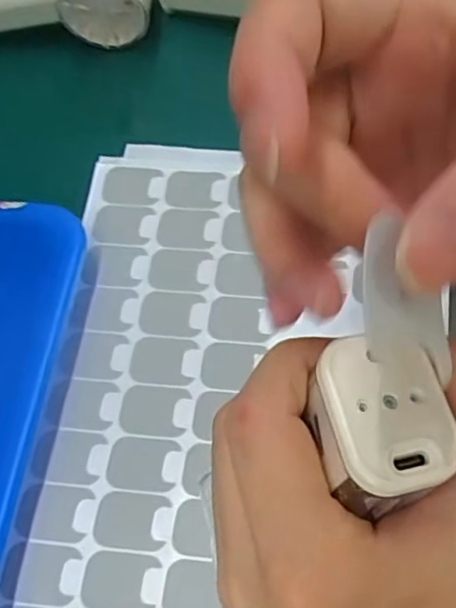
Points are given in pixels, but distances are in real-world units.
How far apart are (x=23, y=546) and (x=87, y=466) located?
0.043m

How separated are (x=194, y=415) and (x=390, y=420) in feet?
0.575

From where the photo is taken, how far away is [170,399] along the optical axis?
1.007 ft

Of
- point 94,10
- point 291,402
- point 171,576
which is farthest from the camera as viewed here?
point 94,10

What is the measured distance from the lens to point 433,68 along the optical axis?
140 millimetres

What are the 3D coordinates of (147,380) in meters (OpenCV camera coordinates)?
(-0.038, 0.040, 0.313)

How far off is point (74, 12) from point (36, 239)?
158 mm

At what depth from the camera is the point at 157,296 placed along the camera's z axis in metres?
0.332

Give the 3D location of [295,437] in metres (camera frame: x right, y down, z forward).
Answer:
(0.017, 0.033, 0.143)

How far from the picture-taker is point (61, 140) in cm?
43.4

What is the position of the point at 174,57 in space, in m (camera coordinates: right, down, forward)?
(-0.032, -0.162, 0.420)

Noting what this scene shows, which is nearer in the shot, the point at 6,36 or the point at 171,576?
the point at 171,576

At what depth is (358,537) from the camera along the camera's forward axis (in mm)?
136

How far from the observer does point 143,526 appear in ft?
0.922

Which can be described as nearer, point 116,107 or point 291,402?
point 291,402

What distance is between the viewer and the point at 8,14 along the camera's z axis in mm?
418

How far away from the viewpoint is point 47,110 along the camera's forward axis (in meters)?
0.431

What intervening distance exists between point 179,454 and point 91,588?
69mm

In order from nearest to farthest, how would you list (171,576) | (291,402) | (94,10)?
1. (291,402)
2. (171,576)
3. (94,10)

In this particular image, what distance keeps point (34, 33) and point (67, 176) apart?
0.300 ft

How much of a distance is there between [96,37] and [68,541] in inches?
12.22

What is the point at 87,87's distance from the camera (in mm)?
423
